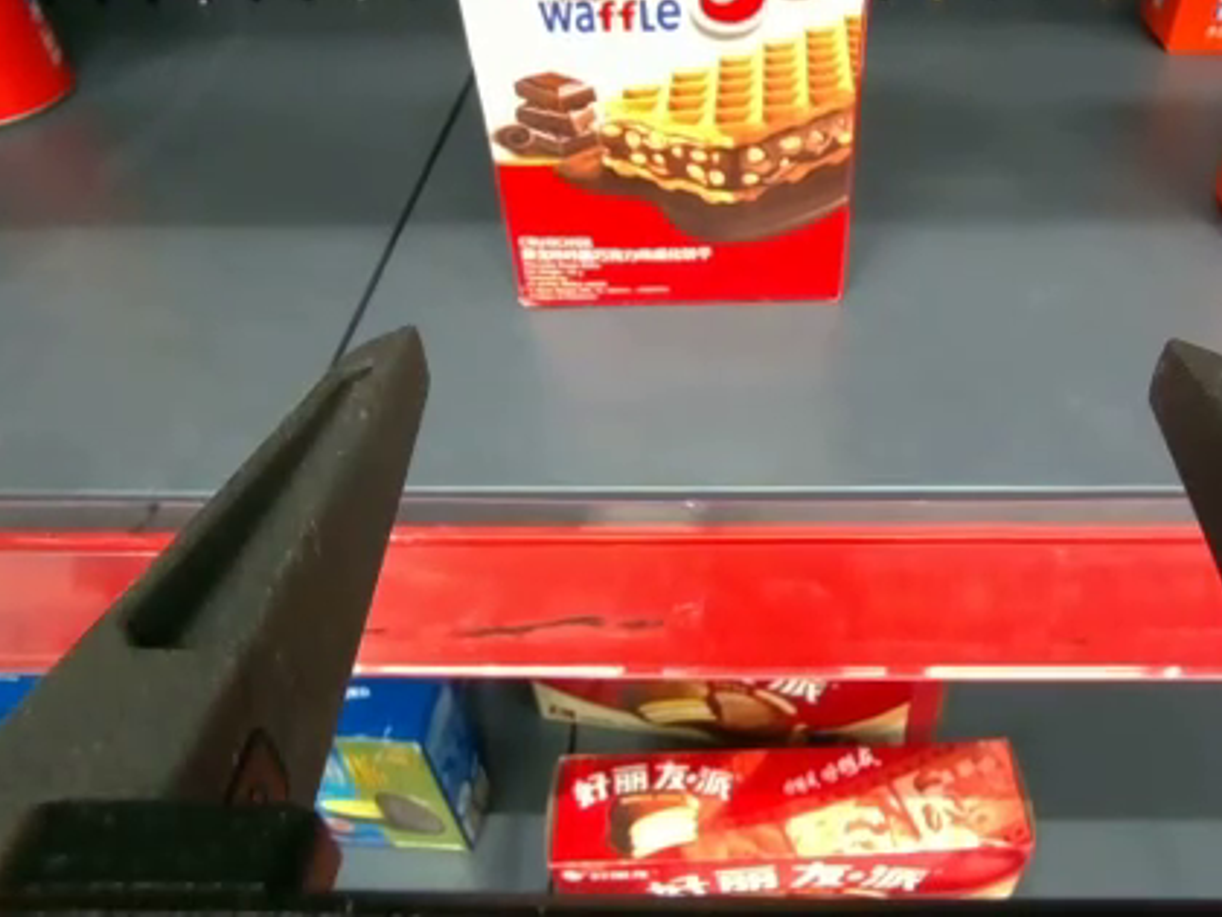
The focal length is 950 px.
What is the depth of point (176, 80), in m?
0.413
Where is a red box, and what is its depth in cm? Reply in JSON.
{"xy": [859, 819], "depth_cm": 49.4}
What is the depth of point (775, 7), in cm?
23.8
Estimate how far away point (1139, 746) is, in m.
0.608
